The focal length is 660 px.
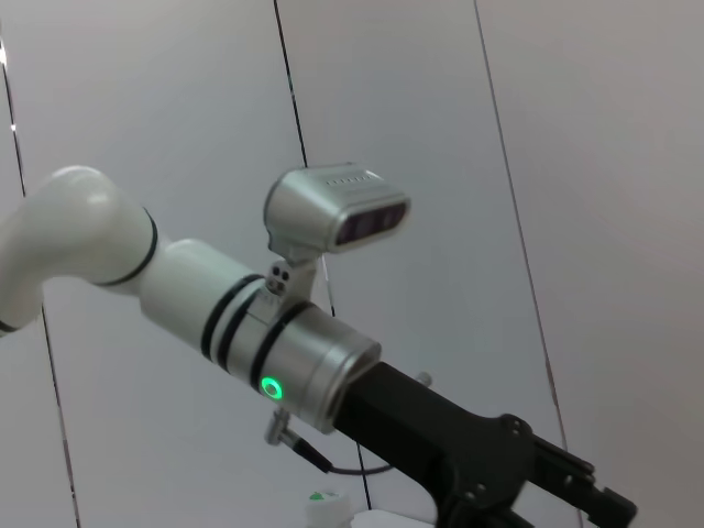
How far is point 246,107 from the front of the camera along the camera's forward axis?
40.36 inches

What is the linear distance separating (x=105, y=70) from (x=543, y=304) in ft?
2.181

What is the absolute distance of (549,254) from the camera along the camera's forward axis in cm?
70.4

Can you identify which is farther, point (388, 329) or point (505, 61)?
point (388, 329)

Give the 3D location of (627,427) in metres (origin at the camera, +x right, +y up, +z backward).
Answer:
(0.259, -0.156, -0.648)

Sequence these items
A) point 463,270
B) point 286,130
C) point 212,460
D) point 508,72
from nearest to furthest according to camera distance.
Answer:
point 508,72 < point 463,270 < point 212,460 < point 286,130

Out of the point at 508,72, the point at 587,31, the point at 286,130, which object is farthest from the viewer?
the point at 286,130

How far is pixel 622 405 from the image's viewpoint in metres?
0.651

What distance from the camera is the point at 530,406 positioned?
0.746m

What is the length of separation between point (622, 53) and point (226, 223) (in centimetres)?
58.5

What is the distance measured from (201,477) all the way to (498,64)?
0.655 m

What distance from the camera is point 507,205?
2.443ft

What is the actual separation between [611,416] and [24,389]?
26.78 inches

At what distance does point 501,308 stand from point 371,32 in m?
0.412

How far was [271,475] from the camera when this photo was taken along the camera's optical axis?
0.964 metres

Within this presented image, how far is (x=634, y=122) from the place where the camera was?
0.614 m

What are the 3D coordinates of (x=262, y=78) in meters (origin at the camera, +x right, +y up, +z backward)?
(-0.151, 0.292, -1.045)

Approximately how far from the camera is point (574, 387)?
2.280ft

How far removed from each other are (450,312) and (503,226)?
14.3cm

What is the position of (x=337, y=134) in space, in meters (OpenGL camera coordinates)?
(-0.033, 0.195, -0.991)

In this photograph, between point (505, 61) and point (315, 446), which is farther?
point (315, 446)

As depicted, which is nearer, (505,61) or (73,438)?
(505,61)

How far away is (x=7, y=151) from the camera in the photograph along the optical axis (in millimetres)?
853
